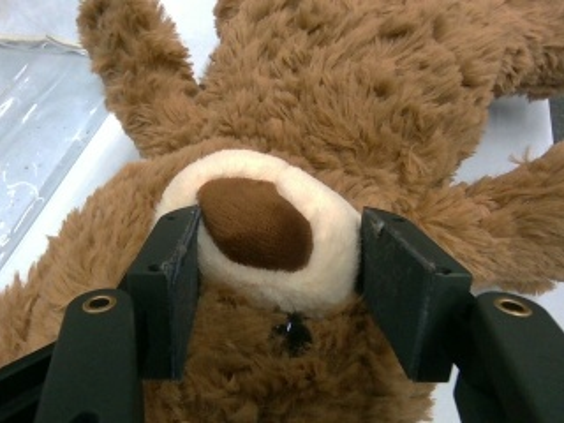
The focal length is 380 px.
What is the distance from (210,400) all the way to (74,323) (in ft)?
0.143

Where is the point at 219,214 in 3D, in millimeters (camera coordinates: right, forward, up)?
(-17, 99, -1)

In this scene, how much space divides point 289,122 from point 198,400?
4.38 inches

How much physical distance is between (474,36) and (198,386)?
170 millimetres

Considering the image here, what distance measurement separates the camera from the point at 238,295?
9.7 centimetres

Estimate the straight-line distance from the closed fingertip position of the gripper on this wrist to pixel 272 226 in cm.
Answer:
1.6

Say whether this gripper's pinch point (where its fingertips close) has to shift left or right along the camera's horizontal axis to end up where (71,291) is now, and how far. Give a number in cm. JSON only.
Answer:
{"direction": "left", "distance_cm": 5.9}

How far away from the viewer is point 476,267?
13.7 cm

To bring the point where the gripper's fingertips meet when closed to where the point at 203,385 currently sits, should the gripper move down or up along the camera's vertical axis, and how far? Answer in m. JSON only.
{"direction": "down", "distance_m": 0.034}

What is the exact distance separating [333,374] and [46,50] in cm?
36.1

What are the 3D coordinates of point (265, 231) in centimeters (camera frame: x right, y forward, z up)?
(-0.4, 9.7, -0.5)

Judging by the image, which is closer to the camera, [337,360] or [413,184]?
[337,360]

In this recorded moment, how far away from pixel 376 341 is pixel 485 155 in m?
0.184

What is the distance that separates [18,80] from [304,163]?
0.286 meters

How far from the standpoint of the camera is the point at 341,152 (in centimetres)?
15.3

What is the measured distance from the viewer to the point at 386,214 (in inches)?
4.17

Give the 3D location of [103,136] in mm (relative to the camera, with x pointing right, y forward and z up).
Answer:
(-128, 263, 54)

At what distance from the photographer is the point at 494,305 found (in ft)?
0.238

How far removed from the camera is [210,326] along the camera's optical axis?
9.4 centimetres

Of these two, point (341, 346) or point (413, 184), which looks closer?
point (341, 346)

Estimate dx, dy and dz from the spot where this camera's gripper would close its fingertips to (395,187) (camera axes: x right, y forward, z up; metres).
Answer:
(0.044, 0.036, 0.017)

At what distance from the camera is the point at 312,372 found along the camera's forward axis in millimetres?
94

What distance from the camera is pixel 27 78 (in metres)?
0.299

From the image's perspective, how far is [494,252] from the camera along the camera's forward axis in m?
0.145

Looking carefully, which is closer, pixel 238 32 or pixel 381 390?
pixel 381 390
